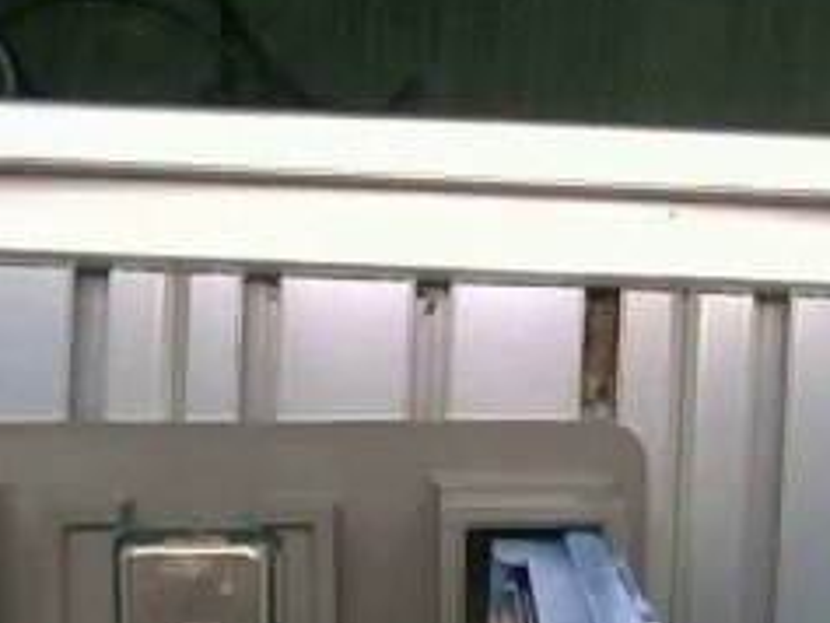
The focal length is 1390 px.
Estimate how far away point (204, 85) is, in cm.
113.9
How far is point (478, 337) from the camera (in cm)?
32.5
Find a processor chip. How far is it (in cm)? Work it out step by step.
Pixel: (194, 589)
Opposite edges: (120, 614), (271, 614)
Size in pixels = 271 - 120 = 151 px
Actual size ≈ 3.3 cm
Distance from the camera = focal length × actual size / size in pixels = 1390 × 3.3 / 151 = 30.4 cm
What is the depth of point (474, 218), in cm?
32.5
